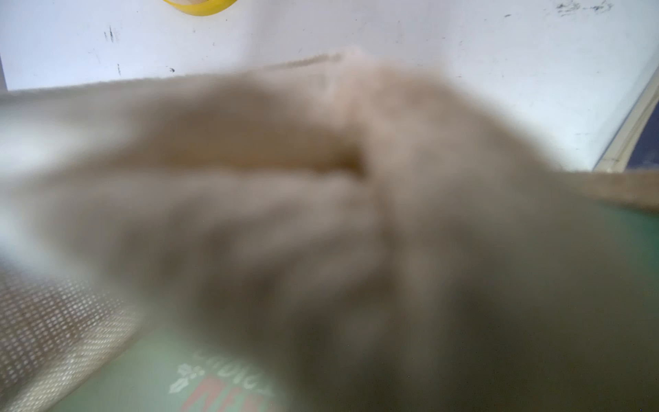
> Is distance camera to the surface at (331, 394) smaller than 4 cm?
No
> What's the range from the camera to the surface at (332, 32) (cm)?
21.5 cm
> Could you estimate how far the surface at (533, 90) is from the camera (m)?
0.182 m
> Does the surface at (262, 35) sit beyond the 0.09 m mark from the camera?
Yes
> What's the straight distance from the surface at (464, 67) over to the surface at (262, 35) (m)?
0.192 m
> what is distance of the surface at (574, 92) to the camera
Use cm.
17.6 cm
